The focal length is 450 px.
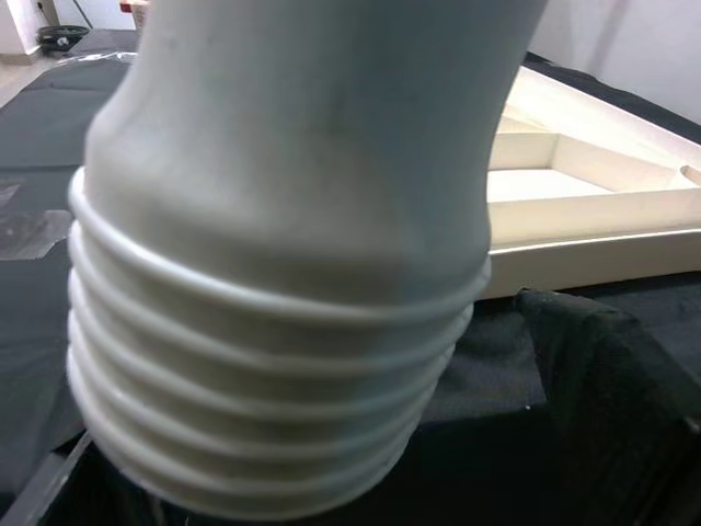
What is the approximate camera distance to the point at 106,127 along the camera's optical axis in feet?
0.198

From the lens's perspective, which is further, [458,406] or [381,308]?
[458,406]

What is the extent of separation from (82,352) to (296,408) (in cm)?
3.3

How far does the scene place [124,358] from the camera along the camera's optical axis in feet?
0.199

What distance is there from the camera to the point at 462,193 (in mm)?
66

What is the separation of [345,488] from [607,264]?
0.238 metres

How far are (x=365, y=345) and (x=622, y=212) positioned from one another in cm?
29.6

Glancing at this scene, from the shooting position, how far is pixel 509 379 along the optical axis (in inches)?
8.12

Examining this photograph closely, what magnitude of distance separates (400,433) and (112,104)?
65 mm

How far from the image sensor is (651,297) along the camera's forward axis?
255mm

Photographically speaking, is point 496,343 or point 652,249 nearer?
point 496,343

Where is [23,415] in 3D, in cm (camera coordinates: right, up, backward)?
(-13.6, -6.1, -18.1)

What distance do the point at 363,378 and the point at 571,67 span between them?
3.080ft

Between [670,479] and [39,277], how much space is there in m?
0.292

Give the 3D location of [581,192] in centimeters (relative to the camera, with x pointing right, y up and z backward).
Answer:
(19.7, 6.5, -39.4)

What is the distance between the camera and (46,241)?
279mm

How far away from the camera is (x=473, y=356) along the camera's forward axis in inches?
8.53

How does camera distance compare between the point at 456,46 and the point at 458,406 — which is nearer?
the point at 456,46

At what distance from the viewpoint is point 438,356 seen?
71 mm

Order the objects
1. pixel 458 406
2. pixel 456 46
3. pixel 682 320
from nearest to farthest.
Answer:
pixel 456 46 → pixel 458 406 → pixel 682 320

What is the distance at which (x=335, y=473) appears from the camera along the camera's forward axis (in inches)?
2.57

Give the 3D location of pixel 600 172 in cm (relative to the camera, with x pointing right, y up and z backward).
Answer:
(21.7, 8.3, -39.9)

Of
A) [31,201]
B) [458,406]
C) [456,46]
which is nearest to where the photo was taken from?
[456,46]
